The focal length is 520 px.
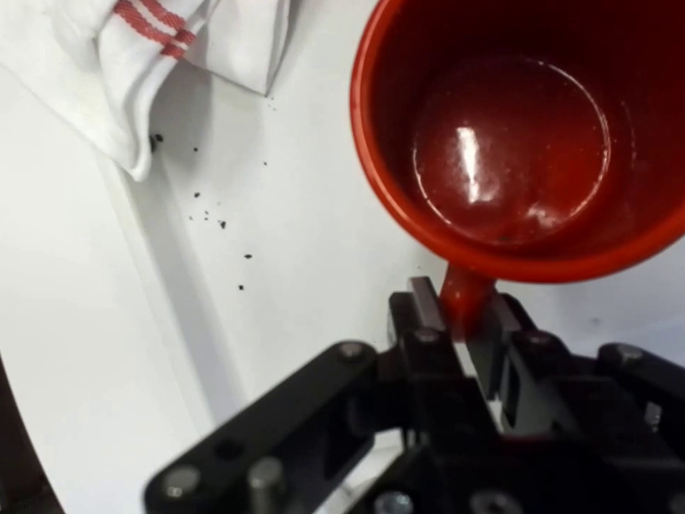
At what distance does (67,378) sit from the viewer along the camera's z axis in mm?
347

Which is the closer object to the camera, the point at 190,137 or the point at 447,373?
the point at 447,373

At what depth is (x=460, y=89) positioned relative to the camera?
0.546ft

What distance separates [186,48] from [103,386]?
0.22 m

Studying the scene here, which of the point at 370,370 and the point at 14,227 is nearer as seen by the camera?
the point at 370,370

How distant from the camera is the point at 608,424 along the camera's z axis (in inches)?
3.59

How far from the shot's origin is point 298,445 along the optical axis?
0.09 m

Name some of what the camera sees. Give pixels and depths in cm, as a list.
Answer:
- cup (536,149): 16.4 cm

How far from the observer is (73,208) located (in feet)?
1.08

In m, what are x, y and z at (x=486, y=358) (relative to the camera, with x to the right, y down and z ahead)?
(0.039, 0.028, 0.143)

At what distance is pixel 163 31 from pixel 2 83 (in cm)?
15.3

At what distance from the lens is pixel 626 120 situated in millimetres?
152

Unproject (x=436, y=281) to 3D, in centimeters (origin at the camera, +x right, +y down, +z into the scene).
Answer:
(4.9, 1.3, 27.1)

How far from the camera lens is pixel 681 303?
0.24m

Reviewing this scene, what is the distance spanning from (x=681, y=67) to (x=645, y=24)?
14 millimetres

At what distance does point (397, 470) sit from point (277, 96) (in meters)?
0.23

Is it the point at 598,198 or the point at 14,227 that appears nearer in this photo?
the point at 598,198

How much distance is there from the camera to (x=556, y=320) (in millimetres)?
257
